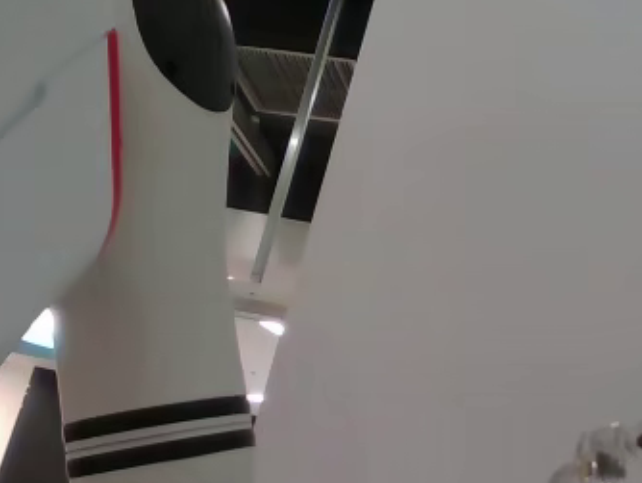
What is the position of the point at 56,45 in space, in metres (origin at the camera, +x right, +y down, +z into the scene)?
(-0.070, -0.052, 0.312)

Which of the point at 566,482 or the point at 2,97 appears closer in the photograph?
the point at 2,97

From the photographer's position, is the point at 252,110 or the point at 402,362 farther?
the point at 252,110

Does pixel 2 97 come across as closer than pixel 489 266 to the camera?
Yes

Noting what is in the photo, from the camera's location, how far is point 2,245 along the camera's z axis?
0.31 meters

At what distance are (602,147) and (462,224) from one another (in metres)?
0.11

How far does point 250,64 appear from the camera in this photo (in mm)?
3726

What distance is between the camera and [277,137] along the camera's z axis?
3928 millimetres

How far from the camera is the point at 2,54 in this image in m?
0.29

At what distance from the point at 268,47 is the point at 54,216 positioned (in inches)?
129.86

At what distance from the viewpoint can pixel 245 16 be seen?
3.60 m

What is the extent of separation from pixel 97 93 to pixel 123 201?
0.07m

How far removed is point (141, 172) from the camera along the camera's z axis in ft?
1.35

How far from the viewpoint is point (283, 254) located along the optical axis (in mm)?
3506

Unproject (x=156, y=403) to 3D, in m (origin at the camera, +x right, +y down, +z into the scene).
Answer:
(-0.060, 0.059, 0.425)

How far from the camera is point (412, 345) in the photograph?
763 millimetres

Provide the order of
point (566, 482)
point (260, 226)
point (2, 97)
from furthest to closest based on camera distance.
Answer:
point (260, 226)
point (566, 482)
point (2, 97)

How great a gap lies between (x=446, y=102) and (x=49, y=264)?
512 mm

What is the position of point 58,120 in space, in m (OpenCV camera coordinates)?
(-0.072, -0.033, 0.323)

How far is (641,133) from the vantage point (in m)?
0.77

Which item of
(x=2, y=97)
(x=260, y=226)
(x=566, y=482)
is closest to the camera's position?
(x=2, y=97)

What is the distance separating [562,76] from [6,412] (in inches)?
183.78

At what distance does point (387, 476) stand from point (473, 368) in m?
0.09
